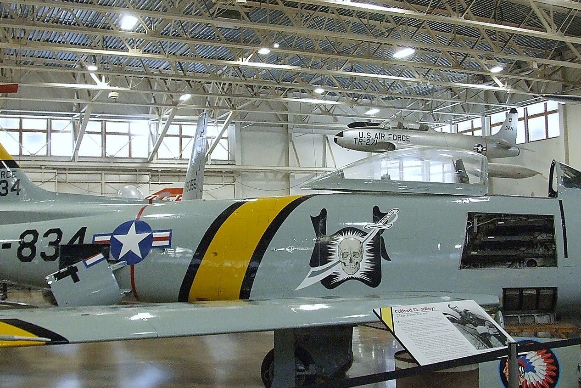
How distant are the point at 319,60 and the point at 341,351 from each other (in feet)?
59.4

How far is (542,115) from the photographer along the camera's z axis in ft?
88.9

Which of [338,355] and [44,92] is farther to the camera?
[44,92]

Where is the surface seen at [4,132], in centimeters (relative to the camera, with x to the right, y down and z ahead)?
(-1293, -275, 2680)

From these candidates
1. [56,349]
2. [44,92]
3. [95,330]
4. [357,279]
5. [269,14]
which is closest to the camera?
[95,330]

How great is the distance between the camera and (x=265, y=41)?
60.1 feet

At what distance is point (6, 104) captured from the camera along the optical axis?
26507 mm

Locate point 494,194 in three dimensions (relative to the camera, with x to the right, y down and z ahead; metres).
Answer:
(2.20, 0.01, 6.22)

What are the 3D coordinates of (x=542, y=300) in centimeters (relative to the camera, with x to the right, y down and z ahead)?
(256, 109, 581)

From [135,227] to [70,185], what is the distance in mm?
22683

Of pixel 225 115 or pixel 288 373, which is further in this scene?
pixel 225 115

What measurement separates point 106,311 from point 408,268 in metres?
2.89

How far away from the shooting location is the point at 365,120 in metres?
24.1

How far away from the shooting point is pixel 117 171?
2815 centimetres

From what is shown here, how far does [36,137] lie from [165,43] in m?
9.57

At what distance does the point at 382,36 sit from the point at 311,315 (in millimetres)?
15173

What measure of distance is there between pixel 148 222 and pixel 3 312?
6.53 ft

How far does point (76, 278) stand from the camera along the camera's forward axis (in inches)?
245

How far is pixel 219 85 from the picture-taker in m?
25.1

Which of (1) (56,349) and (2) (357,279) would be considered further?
(1) (56,349)

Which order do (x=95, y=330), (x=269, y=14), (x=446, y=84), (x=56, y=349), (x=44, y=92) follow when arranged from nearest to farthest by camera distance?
(x=95, y=330), (x=56, y=349), (x=269, y=14), (x=446, y=84), (x=44, y=92)

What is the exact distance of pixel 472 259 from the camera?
582cm

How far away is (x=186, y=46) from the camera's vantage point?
2233 centimetres
